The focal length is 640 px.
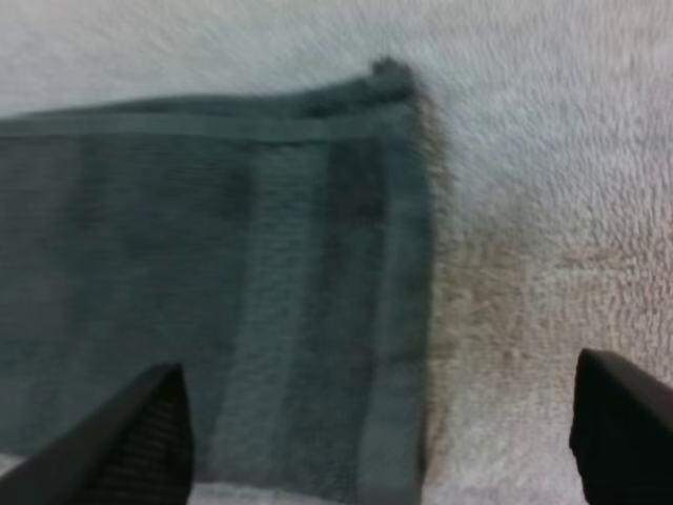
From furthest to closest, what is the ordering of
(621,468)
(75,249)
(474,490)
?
(75,249) > (474,490) > (621,468)

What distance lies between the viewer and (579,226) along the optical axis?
20.5 cm

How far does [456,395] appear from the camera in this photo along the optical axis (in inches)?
8.34

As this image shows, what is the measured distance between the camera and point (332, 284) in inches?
8.99

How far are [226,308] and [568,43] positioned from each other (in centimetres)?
15.2

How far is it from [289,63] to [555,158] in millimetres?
107

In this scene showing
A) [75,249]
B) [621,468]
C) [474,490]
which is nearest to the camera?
[621,468]

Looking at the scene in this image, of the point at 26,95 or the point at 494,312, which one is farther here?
the point at 26,95

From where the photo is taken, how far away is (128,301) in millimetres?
258

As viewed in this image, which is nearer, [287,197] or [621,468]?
[621,468]

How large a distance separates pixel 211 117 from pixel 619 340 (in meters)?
0.169

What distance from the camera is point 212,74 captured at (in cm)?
26.0

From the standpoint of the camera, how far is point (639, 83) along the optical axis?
20.4 cm

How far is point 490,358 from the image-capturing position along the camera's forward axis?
0.209 metres

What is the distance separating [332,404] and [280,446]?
24 mm

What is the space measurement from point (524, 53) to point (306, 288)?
11.1 centimetres

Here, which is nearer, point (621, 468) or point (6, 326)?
point (621, 468)

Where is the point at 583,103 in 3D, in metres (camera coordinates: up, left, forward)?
(0.052, -0.078, 0.210)

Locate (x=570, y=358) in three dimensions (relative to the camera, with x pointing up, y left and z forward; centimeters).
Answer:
(-3.0, -7.1, 20.1)

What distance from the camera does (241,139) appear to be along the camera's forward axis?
0.248m

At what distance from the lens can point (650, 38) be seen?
8.09 inches

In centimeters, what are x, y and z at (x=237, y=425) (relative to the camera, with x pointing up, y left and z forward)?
(-5.9, 3.9, 23.2)

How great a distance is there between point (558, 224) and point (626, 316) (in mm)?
35
